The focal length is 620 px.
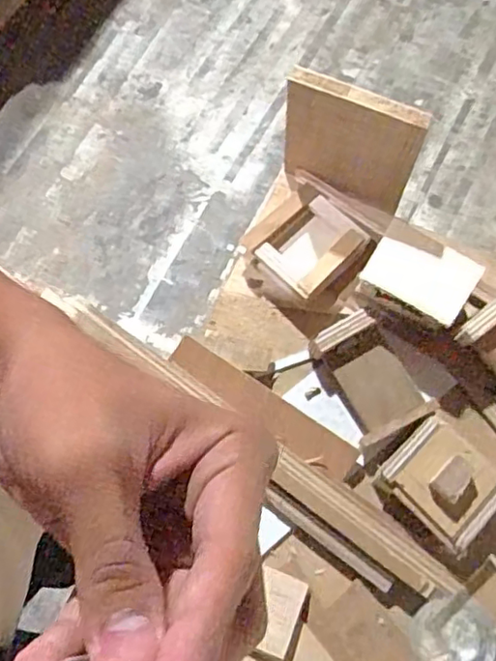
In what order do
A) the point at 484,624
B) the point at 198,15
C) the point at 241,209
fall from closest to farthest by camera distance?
the point at 484,624, the point at 241,209, the point at 198,15

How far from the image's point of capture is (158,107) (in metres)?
1.69

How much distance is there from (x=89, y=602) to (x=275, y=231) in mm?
493

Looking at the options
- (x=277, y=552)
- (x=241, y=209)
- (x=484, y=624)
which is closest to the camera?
(x=484, y=624)

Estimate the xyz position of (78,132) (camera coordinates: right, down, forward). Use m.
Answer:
(-0.448, -0.525, 1.670)

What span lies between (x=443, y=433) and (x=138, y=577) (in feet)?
1.42

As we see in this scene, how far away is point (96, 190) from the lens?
161.5 centimetres

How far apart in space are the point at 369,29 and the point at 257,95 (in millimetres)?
412

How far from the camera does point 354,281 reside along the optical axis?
1.983ft

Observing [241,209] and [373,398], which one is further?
[241,209]

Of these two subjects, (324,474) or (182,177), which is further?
(182,177)

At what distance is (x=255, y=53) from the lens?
169.8 centimetres

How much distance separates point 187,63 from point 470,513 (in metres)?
1.55

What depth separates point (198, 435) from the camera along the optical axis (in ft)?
0.65

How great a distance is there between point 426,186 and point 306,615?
1.26 metres

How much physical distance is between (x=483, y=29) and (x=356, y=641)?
1748 millimetres

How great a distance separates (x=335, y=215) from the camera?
2.041 feet

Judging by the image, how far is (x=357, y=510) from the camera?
1.805ft

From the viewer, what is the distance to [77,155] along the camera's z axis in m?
1.65

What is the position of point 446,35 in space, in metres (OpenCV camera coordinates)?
(0.564, -0.840, 1.735)

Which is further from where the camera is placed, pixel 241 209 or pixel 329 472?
pixel 241 209

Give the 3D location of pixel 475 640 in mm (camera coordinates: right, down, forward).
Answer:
(188, 256, 495)

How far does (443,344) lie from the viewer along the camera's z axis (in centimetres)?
59.0
